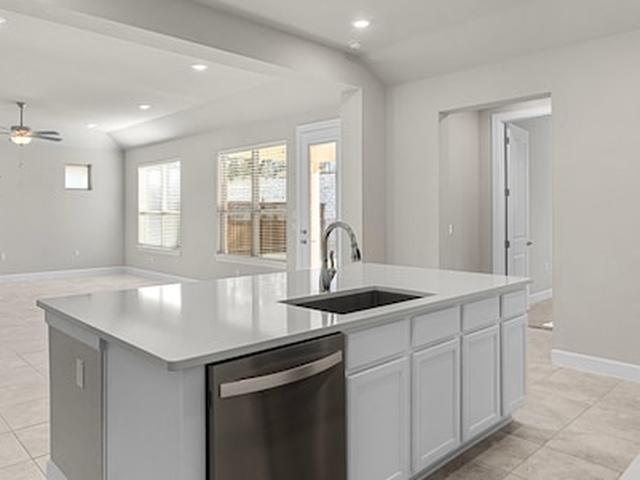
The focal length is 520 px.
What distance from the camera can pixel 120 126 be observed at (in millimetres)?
9376

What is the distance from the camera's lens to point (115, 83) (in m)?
6.25

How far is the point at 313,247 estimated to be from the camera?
6916 mm

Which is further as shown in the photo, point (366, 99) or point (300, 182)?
point (300, 182)

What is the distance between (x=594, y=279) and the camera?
4.35m

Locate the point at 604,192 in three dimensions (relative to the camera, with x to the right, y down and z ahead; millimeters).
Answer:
(2210, -385, 4244)

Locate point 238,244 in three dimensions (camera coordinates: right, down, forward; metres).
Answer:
(-1.30, 0.07, 8.21)

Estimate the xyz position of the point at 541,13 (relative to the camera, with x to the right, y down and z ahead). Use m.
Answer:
(1.69, -1.74, 4.04)

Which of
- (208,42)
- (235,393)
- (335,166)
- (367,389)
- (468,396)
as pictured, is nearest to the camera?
(235,393)

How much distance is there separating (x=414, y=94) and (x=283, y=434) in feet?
14.3

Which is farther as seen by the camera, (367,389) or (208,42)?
(208,42)

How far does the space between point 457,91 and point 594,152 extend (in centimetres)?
138

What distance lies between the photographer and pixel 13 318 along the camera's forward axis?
244 inches

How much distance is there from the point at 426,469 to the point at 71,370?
1670 millimetres

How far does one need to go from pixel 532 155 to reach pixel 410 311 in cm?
602

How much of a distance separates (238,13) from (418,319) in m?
2.88

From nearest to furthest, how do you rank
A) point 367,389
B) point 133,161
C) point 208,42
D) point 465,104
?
point 367,389
point 208,42
point 465,104
point 133,161

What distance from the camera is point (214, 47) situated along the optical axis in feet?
12.9

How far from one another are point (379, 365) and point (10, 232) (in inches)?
362

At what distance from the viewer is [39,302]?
7.52ft

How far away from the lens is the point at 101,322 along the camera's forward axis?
1.92 metres

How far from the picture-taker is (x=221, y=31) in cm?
395

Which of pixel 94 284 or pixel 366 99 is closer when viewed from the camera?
pixel 366 99
